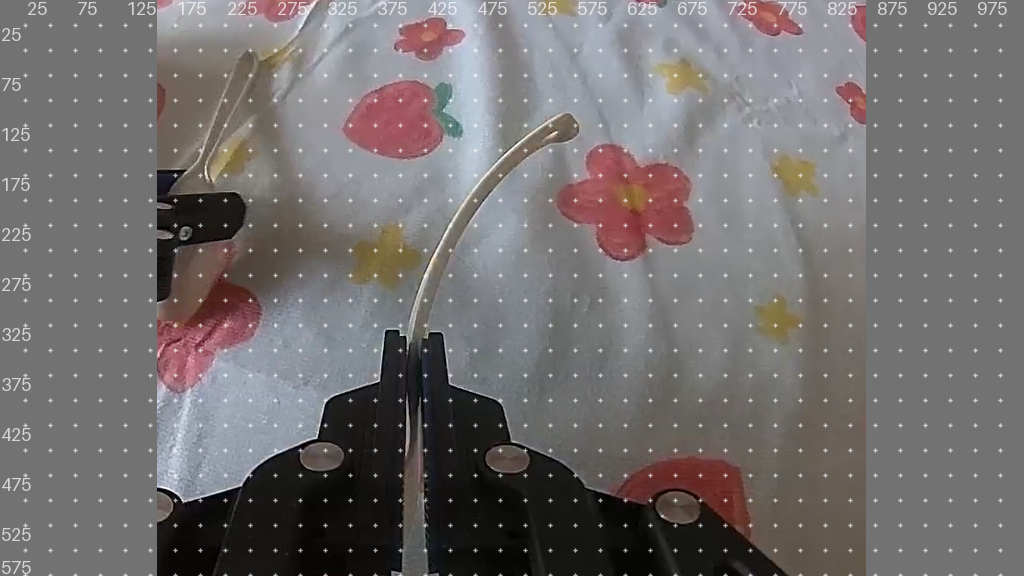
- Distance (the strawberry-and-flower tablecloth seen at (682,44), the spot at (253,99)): 0.23 metres.
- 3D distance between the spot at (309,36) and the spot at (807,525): 0.32 metres.
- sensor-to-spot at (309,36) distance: 0.26 metres.
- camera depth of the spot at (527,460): 0.08 metres.
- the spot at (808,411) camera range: 0.17 metres.
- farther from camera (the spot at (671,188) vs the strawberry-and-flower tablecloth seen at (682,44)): The strawberry-and-flower tablecloth seen at (682,44).
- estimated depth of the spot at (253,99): 0.24 metres.
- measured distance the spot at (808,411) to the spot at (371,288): 0.17 metres.
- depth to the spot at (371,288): 0.19 metres.
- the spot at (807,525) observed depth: 0.15 metres.
